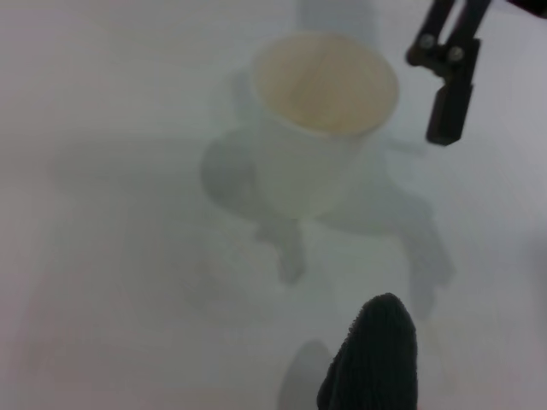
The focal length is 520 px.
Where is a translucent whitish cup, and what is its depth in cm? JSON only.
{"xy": [326, 91], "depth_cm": 26.9}
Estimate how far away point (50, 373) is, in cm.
23.3
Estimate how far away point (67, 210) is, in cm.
28.1
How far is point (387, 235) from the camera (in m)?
0.295
